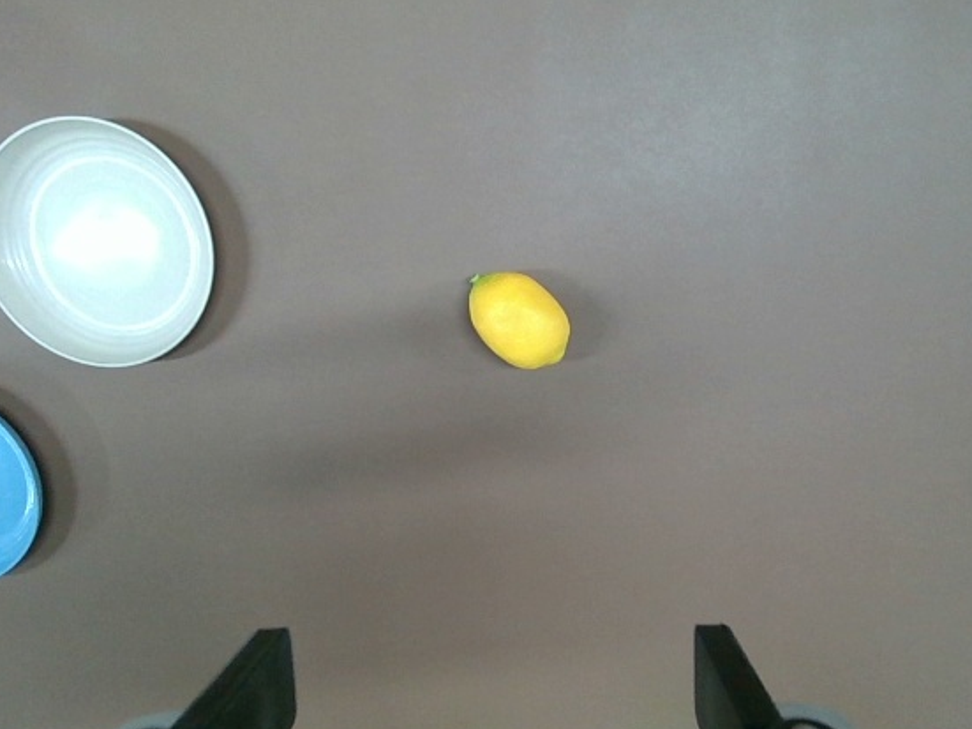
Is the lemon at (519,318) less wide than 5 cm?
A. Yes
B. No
B.
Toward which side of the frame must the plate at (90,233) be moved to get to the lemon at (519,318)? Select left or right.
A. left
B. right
B.
